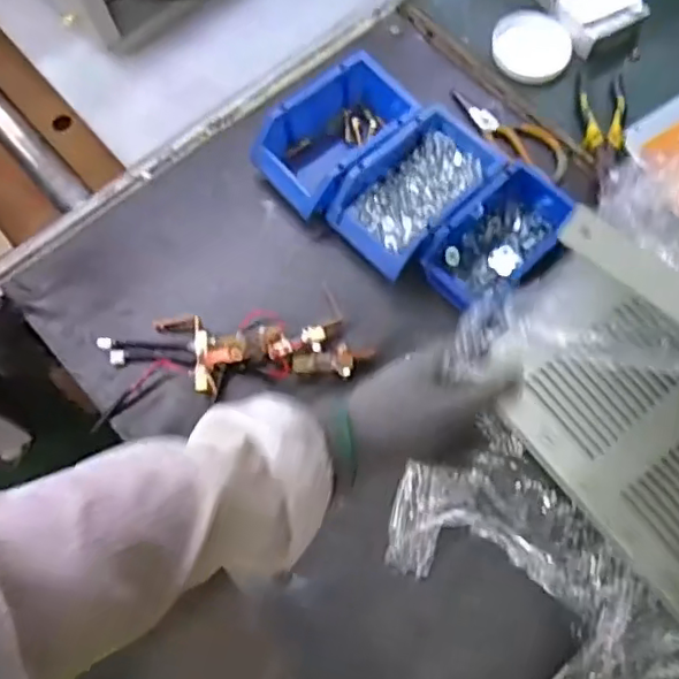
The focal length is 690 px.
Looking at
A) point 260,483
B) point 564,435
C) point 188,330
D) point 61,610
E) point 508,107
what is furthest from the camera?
point 508,107

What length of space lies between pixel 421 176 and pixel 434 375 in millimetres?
390

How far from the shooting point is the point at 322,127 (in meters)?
0.842

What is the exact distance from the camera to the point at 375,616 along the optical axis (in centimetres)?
65.9

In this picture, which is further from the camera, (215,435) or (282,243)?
(282,243)

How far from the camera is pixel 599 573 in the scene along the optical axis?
0.640m

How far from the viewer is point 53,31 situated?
0.875 meters

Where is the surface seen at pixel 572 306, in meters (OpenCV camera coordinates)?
(0.230, -0.032, 0.668)

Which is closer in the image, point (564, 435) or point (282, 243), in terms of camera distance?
point (564, 435)

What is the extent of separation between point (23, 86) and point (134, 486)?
3.501 feet

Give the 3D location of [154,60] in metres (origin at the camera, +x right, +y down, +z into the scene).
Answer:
(-0.238, -0.361, 0.894)

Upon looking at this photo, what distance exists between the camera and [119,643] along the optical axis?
349 mm

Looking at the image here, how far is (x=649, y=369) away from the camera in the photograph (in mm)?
644

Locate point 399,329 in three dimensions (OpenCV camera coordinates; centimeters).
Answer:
(7.1, -1.2, 80.7)

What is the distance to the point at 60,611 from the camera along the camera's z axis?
323mm

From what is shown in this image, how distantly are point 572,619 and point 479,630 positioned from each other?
0.088 metres

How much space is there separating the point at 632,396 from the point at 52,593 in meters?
0.523

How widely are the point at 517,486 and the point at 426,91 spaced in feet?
1.635

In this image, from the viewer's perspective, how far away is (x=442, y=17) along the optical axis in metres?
0.909

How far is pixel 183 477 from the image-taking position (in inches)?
14.41

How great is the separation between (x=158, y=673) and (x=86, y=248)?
35.51 inches

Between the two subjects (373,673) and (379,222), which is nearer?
(373,673)

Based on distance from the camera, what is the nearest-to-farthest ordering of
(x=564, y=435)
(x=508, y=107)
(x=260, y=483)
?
1. (x=260, y=483)
2. (x=564, y=435)
3. (x=508, y=107)
